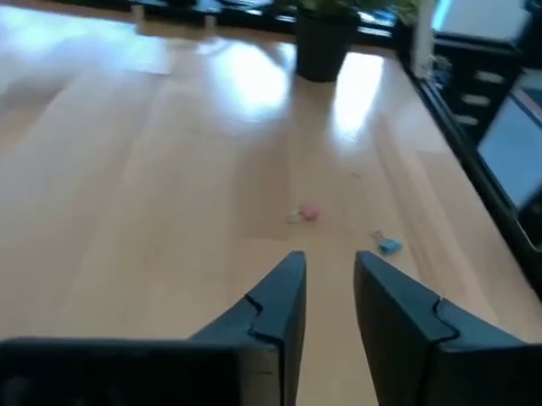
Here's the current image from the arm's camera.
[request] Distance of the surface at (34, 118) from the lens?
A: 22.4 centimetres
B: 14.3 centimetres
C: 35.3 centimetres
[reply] C
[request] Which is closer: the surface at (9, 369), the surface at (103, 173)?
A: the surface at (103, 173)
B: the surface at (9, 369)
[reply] B
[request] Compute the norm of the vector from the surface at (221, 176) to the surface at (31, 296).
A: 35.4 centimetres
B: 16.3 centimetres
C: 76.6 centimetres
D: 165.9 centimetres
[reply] B
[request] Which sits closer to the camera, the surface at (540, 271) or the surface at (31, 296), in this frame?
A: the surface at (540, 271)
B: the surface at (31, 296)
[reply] B
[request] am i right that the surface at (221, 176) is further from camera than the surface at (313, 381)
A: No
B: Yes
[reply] B
